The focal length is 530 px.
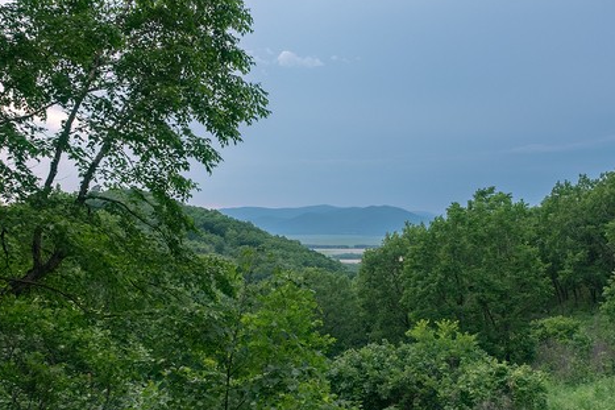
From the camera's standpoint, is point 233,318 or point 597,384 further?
point 597,384

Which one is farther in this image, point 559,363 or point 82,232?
point 559,363

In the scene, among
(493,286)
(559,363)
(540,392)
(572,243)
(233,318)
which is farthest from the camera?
(572,243)

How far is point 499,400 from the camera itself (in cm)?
1350

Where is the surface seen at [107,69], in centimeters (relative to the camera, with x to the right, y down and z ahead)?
(-240, -164, 679)

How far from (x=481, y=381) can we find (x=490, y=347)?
38.6 ft

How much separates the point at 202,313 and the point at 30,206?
75.2 inches

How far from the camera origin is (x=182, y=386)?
482 cm

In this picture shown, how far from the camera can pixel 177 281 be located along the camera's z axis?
6.45m

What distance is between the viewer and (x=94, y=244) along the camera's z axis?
590 centimetres

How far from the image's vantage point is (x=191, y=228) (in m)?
7.21

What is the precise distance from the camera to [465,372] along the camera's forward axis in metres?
16.4

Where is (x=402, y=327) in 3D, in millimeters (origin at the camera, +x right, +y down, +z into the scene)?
(6574, 8426, 35662)

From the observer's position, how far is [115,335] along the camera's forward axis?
581cm

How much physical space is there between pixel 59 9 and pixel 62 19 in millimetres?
678

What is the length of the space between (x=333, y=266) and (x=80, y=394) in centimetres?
6906

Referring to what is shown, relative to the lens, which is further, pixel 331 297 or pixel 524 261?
pixel 331 297

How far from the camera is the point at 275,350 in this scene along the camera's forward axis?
4.86 meters

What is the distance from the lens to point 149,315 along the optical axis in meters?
5.60

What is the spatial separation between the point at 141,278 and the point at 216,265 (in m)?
1.08

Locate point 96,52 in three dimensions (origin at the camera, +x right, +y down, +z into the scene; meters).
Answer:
(-2.41, -1.76, 6.48)

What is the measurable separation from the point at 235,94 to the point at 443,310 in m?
23.3

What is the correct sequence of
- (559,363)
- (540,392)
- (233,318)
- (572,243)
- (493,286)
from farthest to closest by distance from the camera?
(572,243) → (493,286) → (559,363) → (540,392) → (233,318)
